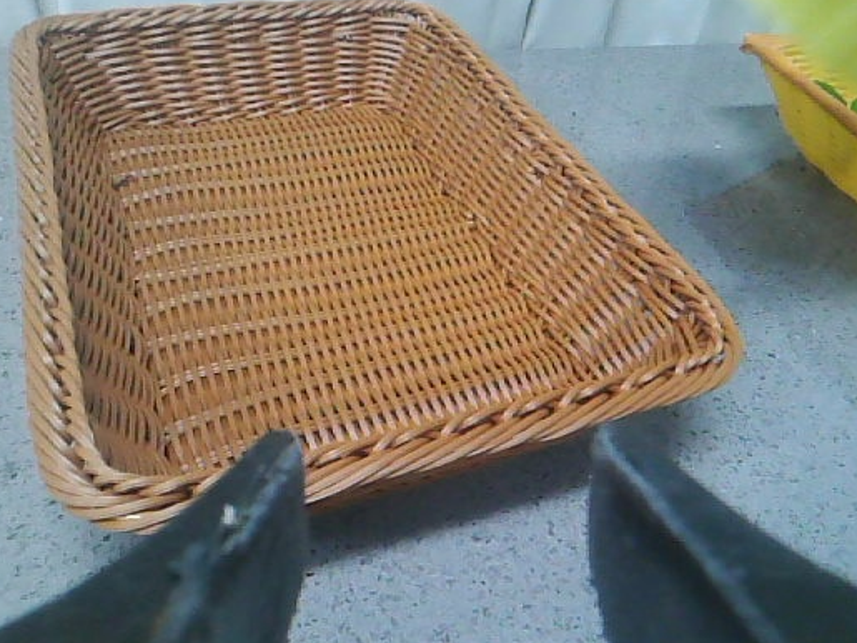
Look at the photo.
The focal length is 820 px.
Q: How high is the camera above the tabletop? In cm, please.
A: 26.1cm.
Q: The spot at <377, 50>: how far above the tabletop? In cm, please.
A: 4.5cm.
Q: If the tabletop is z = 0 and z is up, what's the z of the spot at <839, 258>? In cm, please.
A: 0.0cm.
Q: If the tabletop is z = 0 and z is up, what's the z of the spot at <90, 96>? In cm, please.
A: 3.1cm.
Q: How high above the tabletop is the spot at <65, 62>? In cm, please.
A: 5.0cm.
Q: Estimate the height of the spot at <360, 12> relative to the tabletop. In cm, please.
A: 6.5cm.
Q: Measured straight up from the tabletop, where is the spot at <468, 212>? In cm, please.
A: 1.6cm.
